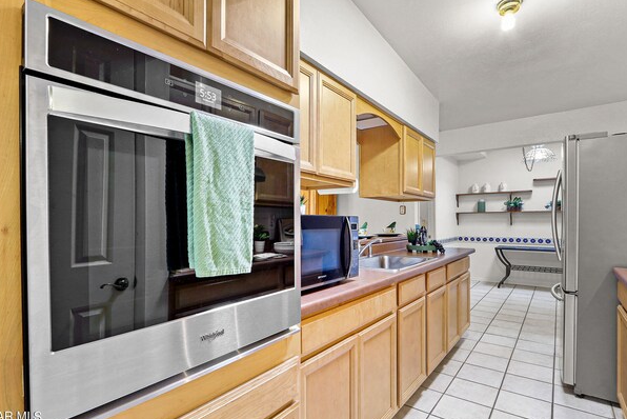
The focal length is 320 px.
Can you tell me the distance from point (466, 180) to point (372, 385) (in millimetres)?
5685

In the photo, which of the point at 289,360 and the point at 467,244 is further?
the point at 467,244

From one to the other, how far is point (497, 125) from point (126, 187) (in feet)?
14.4

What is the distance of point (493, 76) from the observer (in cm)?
294

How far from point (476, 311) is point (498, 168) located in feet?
9.99

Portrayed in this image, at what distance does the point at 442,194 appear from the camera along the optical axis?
573 centimetres

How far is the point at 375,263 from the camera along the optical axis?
2.62 meters

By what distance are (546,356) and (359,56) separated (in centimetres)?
295

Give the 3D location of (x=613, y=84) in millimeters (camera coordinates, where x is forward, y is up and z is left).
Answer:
(3033, 1155, -2781)

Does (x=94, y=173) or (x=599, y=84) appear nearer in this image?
(x=94, y=173)

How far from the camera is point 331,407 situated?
129cm

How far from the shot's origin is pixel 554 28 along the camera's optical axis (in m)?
2.25

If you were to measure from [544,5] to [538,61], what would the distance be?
0.81m

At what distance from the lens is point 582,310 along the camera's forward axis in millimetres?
2173

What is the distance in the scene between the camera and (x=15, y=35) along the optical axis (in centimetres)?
52

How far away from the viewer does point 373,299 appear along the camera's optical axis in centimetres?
157

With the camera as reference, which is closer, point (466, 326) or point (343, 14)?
point (343, 14)

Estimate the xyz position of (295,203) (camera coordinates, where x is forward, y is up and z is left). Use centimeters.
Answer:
(104, 2, 6)

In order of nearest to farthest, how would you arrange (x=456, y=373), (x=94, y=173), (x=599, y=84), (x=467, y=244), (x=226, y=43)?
(x=94, y=173)
(x=226, y=43)
(x=456, y=373)
(x=599, y=84)
(x=467, y=244)

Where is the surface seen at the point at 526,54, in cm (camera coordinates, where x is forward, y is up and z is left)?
(259, 124, -169)

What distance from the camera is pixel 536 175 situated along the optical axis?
5.65 metres

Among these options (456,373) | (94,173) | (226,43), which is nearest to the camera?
(94,173)

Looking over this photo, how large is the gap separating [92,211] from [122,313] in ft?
0.70
